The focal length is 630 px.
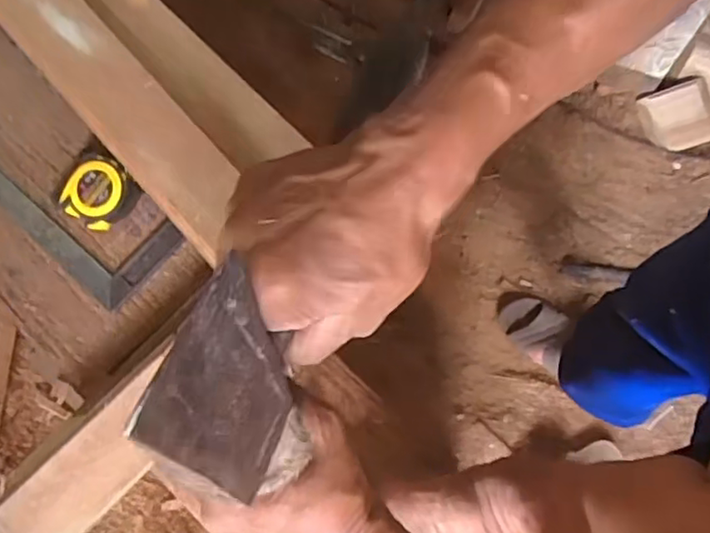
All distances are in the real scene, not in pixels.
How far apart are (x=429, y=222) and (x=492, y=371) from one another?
3.468 feet

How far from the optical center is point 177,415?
8.50 inches

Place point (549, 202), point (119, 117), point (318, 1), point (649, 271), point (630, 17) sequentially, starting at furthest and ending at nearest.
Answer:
point (318, 1), point (549, 202), point (649, 271), point (119, 117), point (630, 17)

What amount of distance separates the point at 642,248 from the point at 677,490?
3.817ft

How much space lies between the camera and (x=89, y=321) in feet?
2.008

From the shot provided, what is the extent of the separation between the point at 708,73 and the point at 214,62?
1.240 metres

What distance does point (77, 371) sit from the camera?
0.608 metres

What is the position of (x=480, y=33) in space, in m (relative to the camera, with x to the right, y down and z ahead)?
(0.062, -0.114, 0.307)

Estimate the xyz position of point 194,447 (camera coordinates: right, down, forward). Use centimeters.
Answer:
(-5.8, 6.6, 22.7)

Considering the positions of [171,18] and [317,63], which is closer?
[171,18]

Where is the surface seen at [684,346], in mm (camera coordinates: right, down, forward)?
(288, 70, 549)

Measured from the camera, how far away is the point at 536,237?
1.355 m

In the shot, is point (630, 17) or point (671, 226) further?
point (671, 226)

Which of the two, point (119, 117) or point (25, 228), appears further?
point (25, 228)

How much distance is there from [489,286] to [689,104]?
0.610 meters

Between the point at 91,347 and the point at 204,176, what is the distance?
21.6 cm

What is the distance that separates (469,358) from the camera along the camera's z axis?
51.21 inches

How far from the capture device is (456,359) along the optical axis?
4.260 feet

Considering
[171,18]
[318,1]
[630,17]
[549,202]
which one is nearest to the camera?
[630,17]

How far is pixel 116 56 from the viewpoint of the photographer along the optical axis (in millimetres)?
550

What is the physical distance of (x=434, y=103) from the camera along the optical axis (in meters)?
0.296

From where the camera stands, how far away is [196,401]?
0.739 feet

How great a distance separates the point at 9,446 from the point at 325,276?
0.993 metres
